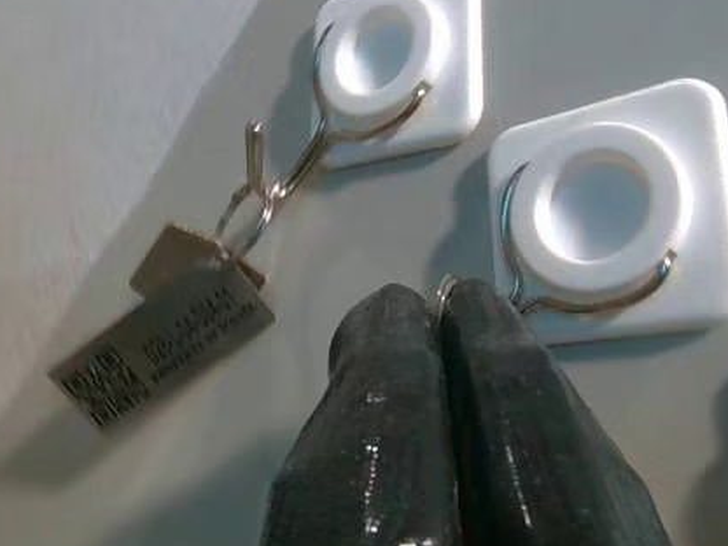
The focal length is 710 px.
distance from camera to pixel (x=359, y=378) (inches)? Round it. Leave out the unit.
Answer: 3
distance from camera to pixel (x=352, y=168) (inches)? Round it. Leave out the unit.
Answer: 6
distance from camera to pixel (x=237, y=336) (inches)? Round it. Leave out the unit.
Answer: 6
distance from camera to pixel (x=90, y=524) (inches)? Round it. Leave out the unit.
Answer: 7
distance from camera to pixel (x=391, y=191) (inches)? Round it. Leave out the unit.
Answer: 6
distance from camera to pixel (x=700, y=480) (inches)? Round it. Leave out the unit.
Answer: 4
